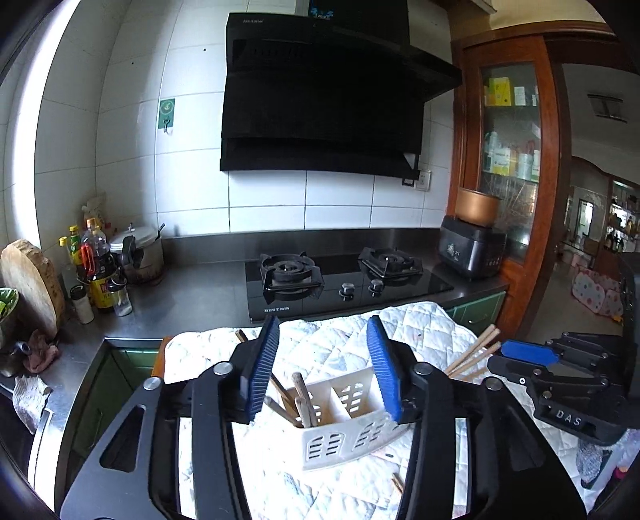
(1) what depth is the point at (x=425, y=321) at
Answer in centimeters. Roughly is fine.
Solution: 61
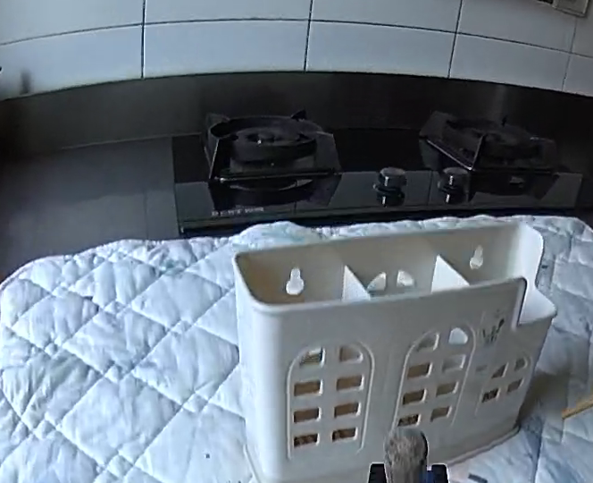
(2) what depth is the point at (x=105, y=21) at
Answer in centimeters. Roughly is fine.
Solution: 96
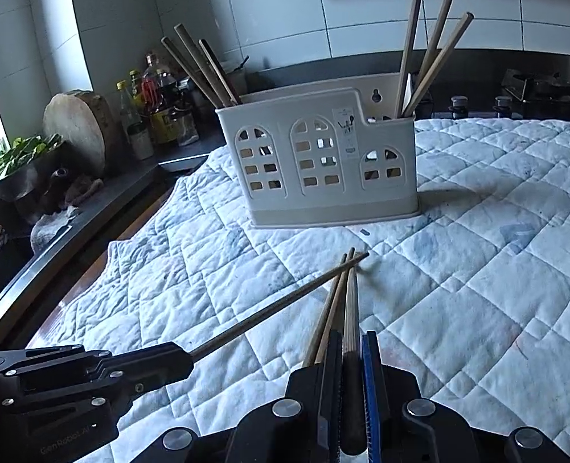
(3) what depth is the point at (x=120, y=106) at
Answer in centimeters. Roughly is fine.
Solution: 102
